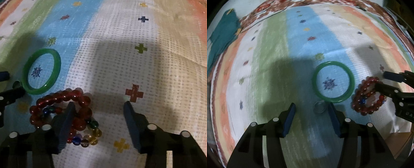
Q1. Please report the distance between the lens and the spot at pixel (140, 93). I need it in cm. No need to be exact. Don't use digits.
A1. twelve centimetres

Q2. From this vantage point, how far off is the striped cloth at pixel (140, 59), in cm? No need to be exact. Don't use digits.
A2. fourteen centimetres

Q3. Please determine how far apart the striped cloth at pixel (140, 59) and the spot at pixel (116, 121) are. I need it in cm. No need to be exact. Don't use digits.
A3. eight centimetres

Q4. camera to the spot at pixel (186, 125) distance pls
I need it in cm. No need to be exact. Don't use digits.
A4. ten centimetres

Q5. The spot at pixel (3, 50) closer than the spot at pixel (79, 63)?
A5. no

